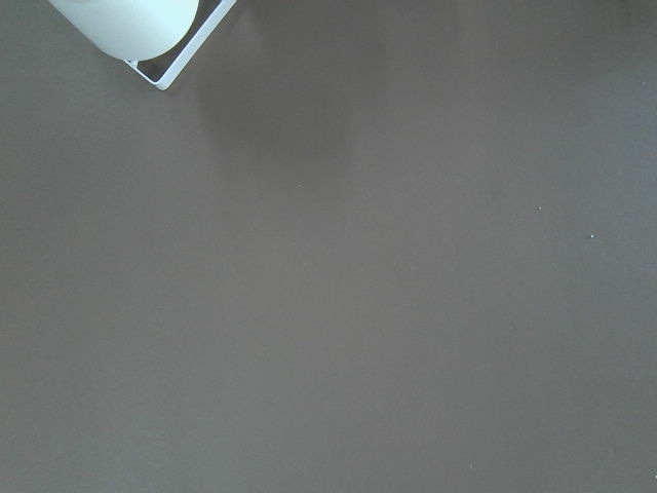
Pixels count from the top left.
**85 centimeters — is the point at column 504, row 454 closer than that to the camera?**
Yes.

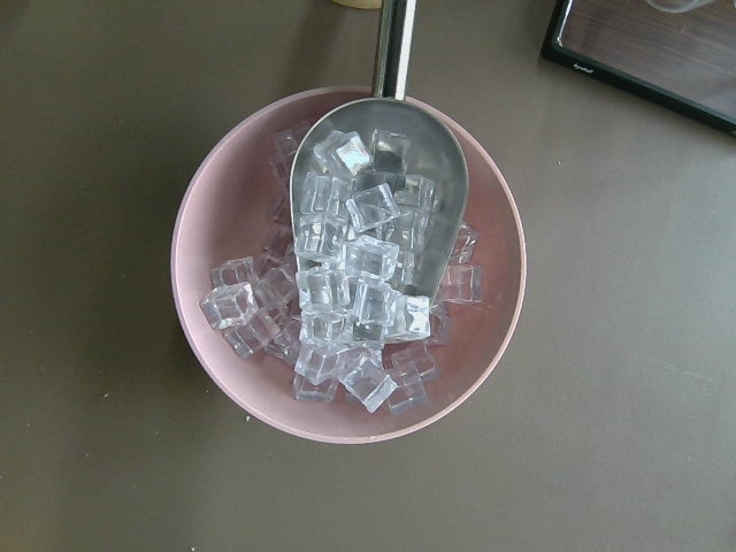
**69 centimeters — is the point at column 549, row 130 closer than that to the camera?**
Yes.

